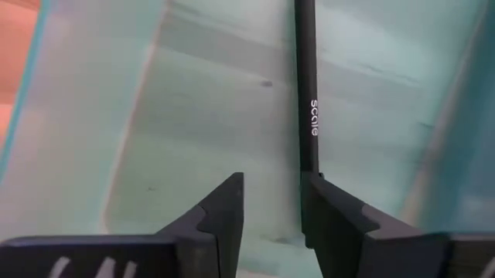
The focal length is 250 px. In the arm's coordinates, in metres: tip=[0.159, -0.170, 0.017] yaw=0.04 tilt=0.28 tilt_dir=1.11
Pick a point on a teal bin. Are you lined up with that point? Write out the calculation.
Teal bin: pixel (155, 111)
Spot straight below the gripper: (262, 165)
Offset right in the image ≈ -0.056 m
Offset up in the image ≈ 0.030 m
Image right, in the arm's axes = (cos(yaw), sin(yaw)) = (cos(0.04), sin(0.04)) = (0.999, 0.040)
Image up, in the arm's axes = (-sin(yaw), cos(yaw)) = (-0.040, 0.999)
Move = offset right * image right + offset up * image up = -0.056 * (0.999, 0.040) + 0.030 * (-0.040, 0.999) = (-0.057, 0.028) m
New position = tip + move = (0.159, -0.170) + (-0.057, 0.028) = (0.102, -0.142) m
Length of the move = sqrt((-0.057)^2 + 0.028^2) = 0.064 m
Lined up (within 0.02 m)? 0.064 >= 0.02, so no
